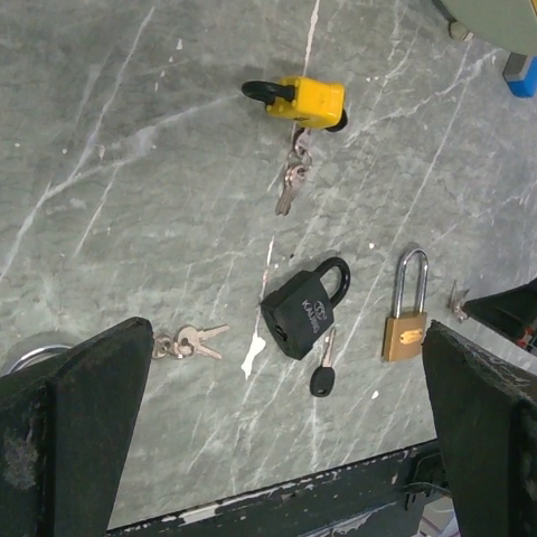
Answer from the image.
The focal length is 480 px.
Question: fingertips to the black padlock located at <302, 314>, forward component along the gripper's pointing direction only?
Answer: 12.8 cm.

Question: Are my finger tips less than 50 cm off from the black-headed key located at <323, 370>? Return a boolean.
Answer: True

